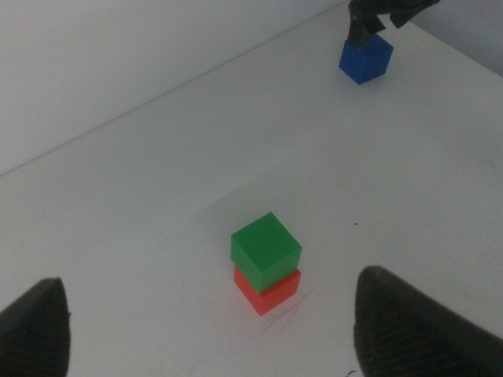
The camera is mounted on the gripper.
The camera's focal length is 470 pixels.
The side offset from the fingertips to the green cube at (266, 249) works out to 0.06 m right.
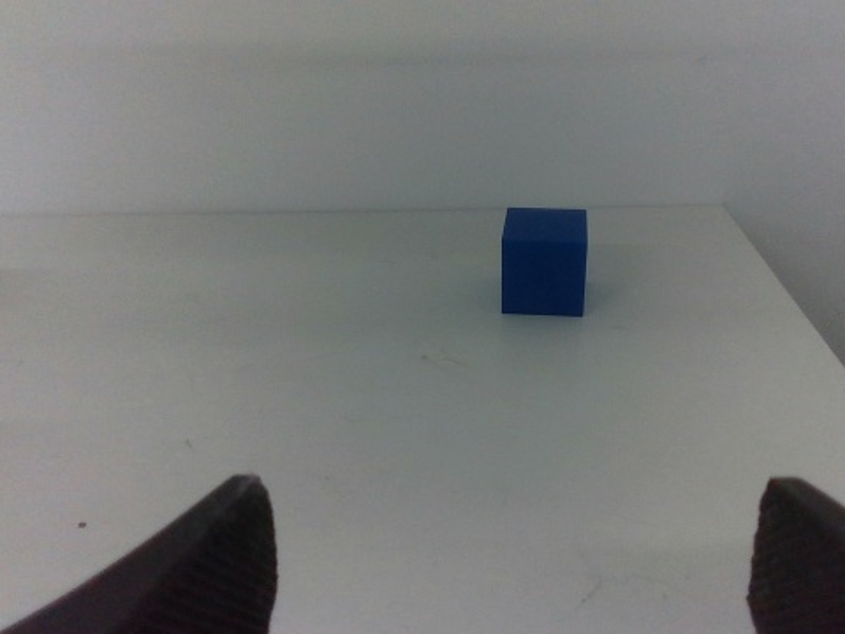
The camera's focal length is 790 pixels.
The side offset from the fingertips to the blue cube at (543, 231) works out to 0.03 m right.
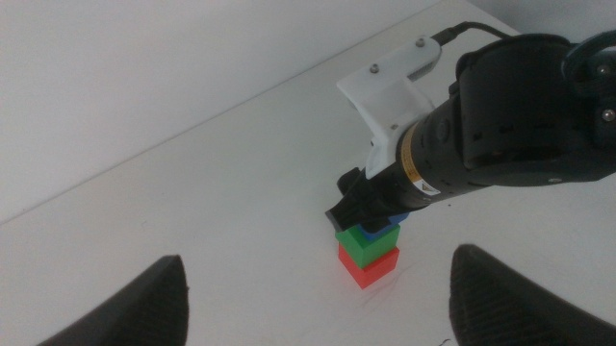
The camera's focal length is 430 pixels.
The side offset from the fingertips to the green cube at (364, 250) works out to 0.05 m right.
